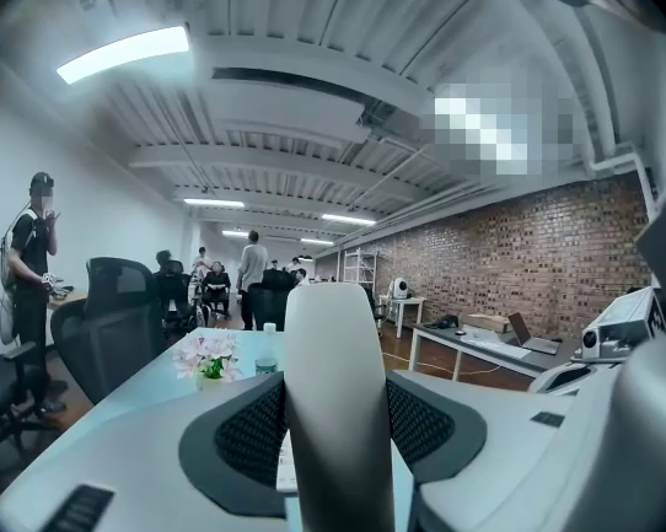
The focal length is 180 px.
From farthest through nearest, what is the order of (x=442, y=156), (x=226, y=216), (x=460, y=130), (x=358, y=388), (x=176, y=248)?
(x=226, y=216)
(x=176, y=248)
(x=442, y=156)
(x=460, y=130)
(x=358, y=388)

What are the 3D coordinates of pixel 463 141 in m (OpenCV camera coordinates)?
(1.527, -1.504, 1.715)

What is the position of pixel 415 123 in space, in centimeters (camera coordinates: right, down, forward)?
(96.9, -172.3, 182.5)

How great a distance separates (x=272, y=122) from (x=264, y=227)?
3.896 metres

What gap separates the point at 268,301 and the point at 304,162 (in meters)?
2.318

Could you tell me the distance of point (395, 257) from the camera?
15.594ft

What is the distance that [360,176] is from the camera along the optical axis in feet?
10.227

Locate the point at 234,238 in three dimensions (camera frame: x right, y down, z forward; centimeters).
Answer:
(-290.7, -82.5, 512.0)

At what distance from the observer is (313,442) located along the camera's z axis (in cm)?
7.0

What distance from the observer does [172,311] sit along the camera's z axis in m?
2.009

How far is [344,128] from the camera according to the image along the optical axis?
1.737m

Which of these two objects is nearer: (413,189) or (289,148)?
(289,148)

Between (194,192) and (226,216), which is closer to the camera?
(194,192)

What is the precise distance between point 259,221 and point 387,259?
3761mm

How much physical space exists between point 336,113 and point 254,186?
2863mm

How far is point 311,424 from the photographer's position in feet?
0.241

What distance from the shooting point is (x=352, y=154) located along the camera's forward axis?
273.2 centimetres

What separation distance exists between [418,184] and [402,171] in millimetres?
652

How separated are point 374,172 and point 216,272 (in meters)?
3.682

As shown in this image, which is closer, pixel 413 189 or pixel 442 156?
pixel 442 156

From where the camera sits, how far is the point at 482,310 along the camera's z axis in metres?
2.482

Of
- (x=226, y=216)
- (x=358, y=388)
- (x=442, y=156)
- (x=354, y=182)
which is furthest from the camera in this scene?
(x=226, y=216)

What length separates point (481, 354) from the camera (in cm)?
88.0
